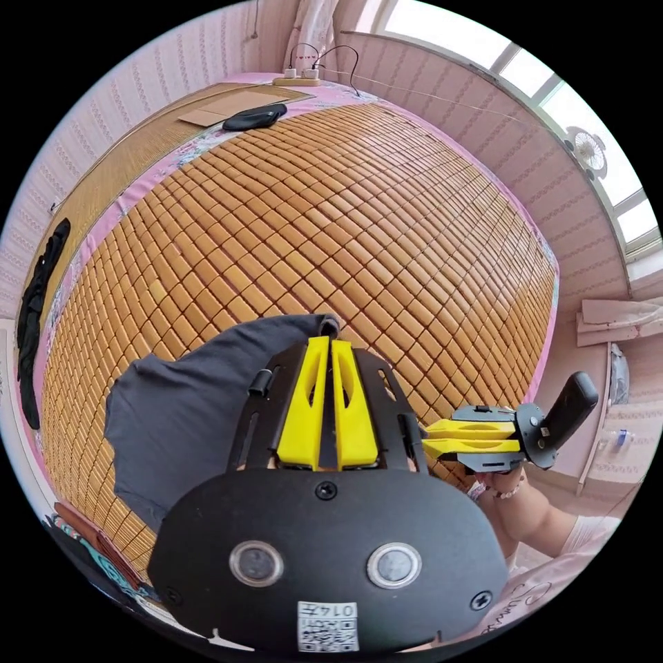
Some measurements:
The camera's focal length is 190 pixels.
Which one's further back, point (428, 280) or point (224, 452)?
Point (428, 280)
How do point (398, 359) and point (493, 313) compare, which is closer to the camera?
Point (398, 359)
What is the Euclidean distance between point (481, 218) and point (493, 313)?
About 25.4 centimetres
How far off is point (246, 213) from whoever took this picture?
About 25.4 centimetres
